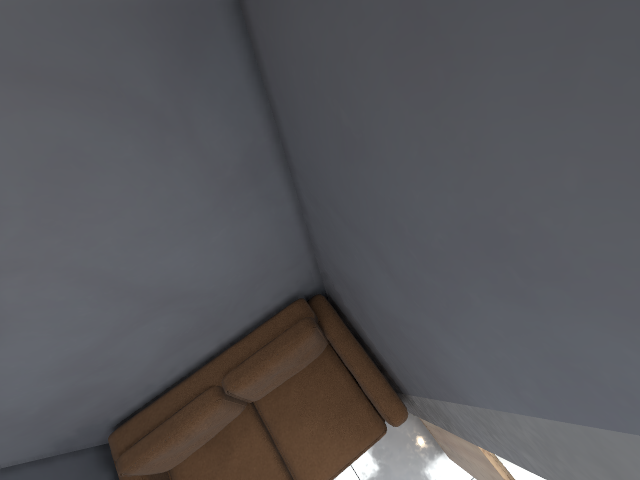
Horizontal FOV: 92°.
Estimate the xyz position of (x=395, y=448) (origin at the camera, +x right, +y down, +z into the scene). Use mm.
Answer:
(496, 1369, 2030)

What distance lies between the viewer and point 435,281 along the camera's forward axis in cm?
50.5

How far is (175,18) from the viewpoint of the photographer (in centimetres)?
48.4

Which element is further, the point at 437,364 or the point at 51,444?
the point at 51,444

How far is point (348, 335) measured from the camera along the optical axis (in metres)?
1.79

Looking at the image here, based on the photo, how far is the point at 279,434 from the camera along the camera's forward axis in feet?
5.75

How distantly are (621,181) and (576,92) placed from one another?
2.42 inches

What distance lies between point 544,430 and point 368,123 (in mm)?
541

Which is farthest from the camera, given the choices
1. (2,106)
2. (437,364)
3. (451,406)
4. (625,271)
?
(451,406)

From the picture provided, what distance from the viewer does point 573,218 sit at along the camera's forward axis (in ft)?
0.76

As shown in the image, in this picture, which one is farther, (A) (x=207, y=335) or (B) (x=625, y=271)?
(A) (x=207, y=335)

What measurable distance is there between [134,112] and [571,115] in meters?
0.62

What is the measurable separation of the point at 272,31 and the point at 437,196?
14.26 inches

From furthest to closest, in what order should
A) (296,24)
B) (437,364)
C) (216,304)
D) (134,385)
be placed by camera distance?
(134,385)
(216,304)
(437,364)
(296,24)

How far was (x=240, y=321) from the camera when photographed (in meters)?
1.59

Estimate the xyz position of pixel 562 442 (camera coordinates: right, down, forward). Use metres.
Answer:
(0.358, 0.299, 0.456)

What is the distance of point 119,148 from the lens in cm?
58.0

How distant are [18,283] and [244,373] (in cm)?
110.0

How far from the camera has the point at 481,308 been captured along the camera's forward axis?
0.43 metres

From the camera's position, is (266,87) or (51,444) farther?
(51,444)

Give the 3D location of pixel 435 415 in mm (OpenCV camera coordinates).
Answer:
(475, 722, 1271)

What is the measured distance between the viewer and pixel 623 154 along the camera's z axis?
0.18 meters

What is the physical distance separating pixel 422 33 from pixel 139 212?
0.69m
